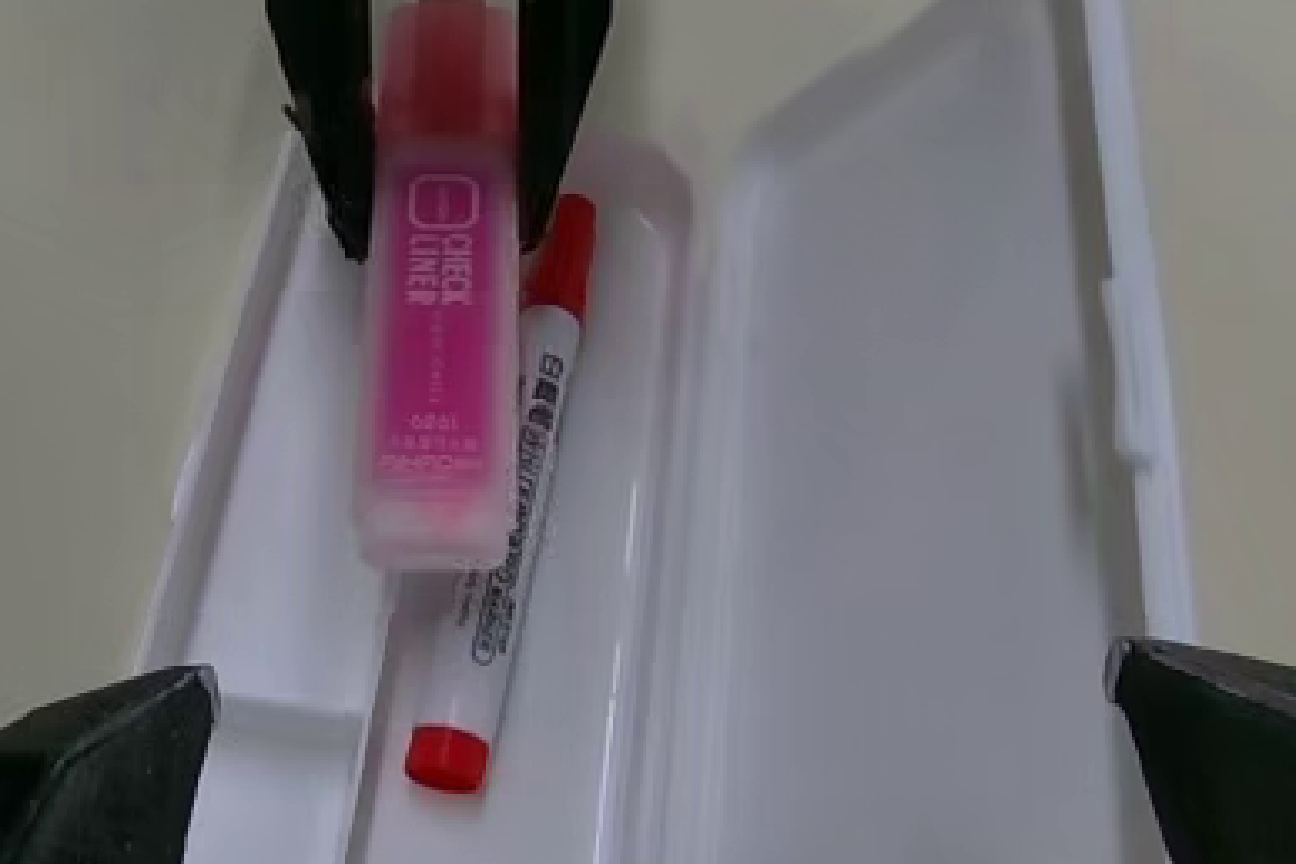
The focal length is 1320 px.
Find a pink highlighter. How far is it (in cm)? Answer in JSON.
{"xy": [443, 272], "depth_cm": 22.5}
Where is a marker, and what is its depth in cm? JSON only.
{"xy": [480, 627], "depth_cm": 25.1}
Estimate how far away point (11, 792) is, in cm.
7.2
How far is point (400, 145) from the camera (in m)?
0.233
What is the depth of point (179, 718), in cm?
9.6
